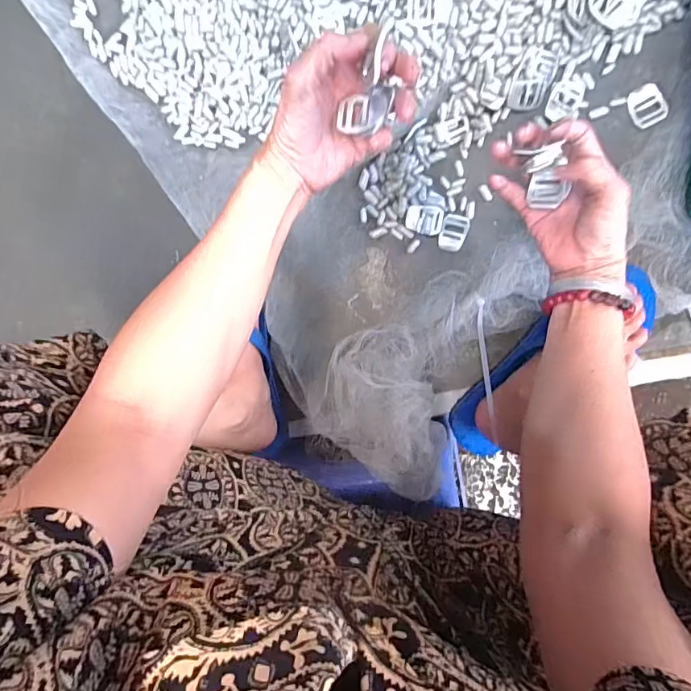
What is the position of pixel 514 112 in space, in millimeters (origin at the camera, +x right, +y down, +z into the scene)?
(172, -237, 493)

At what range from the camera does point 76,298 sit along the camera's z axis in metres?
0.629

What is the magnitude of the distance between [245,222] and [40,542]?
0.756ft

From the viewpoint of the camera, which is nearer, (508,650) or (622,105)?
(508,650)

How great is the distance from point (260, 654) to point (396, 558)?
241mm

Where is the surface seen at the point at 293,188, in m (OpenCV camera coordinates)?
(-0.039, -0.118, 0.366)

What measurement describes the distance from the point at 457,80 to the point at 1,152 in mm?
544

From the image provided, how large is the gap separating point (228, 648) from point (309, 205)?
1.403ft

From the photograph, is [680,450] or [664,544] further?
[680,450]

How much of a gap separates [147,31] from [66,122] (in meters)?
0.150

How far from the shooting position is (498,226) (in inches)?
20.30

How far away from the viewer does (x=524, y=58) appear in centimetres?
46.5

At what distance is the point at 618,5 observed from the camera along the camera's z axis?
0.438 m

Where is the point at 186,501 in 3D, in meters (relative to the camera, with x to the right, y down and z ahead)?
(-0.118, 0.116, 0.360)

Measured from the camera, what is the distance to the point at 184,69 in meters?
0.522

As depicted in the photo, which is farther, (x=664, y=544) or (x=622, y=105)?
(x=622, y=105)

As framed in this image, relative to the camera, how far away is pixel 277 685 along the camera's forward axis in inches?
6.41

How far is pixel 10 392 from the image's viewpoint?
0.991 feet

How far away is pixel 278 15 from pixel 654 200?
0.411 meters

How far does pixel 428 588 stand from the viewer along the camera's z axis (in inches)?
15.24

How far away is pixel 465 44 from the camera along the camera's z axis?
463 mm

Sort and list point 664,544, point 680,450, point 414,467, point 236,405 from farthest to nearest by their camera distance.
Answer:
point 236,405 → point 414,467 → point 680,450 → point 664,544

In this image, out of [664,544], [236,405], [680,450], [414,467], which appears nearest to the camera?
[664,544]
